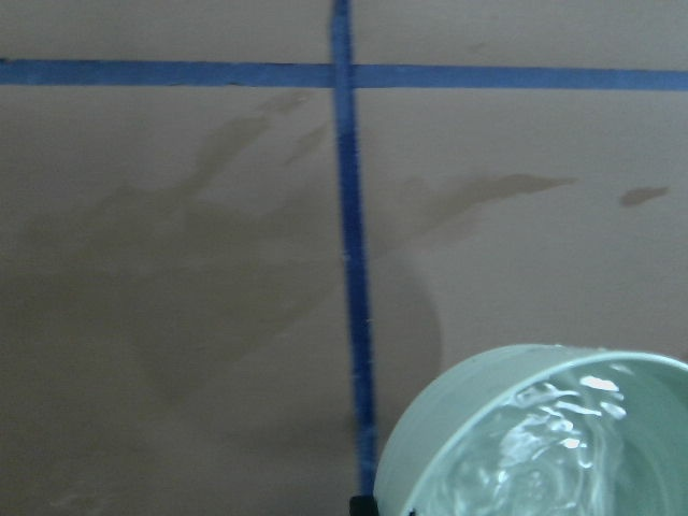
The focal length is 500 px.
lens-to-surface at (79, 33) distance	19.7 centimeters.
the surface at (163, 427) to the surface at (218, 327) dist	4.9 centimeters.
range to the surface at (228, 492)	22.2 centimeters.
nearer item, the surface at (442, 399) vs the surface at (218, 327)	The surface at (442, 399).
